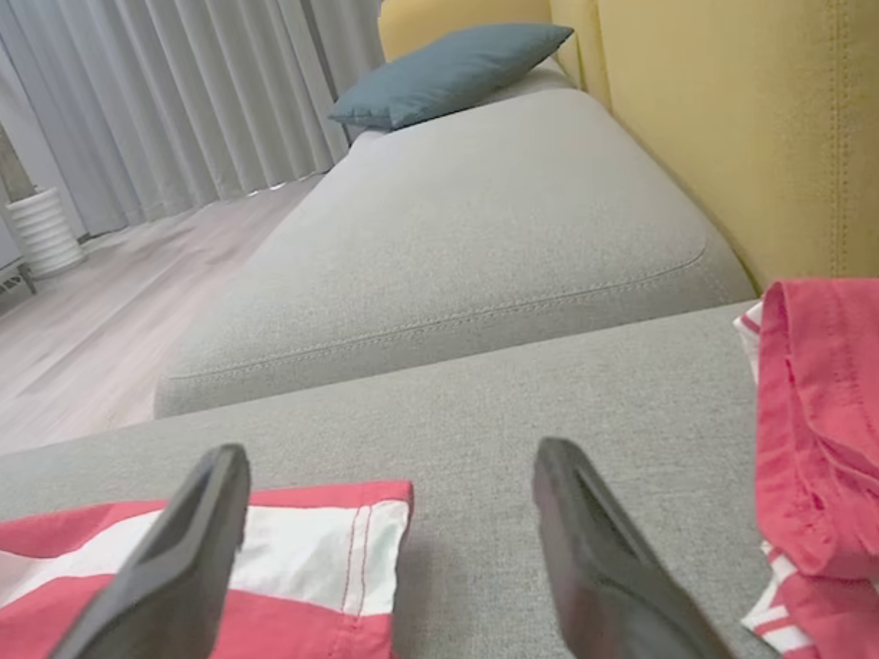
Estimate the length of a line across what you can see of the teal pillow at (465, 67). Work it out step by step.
Physical size ~ 53.1 cm
Edge pixels: (346, 124), (554, 25)
Size in pixels = sqrt((554 - 346)**2 + (124 - 25)**2) = 230 px
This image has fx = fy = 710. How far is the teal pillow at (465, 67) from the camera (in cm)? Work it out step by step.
Depth = focal length * physical size / size in pixels = 710 * 53.1 / 230 = 163.9 cm
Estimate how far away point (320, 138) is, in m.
3.71
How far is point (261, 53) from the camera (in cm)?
353.2
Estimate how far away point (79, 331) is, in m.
2.32
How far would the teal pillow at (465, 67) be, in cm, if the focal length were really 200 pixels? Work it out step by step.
Depth = focal length * physical size / size in pixels = 200 * 53.1 / 230 = 46.2 cm
